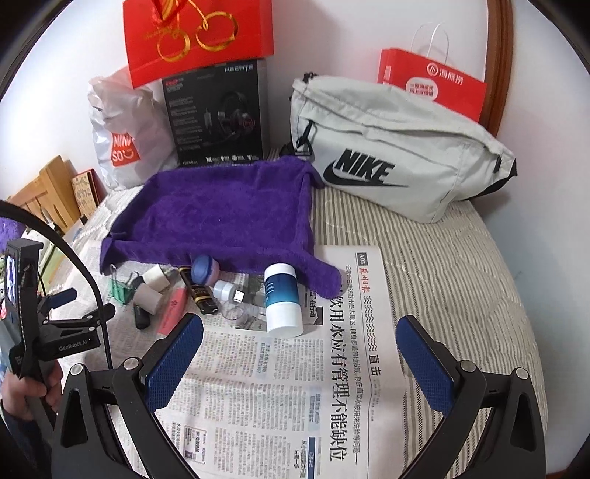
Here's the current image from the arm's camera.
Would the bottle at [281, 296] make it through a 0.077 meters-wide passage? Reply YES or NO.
YES
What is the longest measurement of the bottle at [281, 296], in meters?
Somewhere around 0.080 meters.
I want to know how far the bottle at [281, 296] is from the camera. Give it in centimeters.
I'd estimate 22.2 centimeters.
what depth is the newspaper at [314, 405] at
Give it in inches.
The camera is 6.8 inches from the newspaper at [314, 405].
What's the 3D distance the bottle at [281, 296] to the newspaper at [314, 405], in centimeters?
The distance is about 11.2 centimeters.
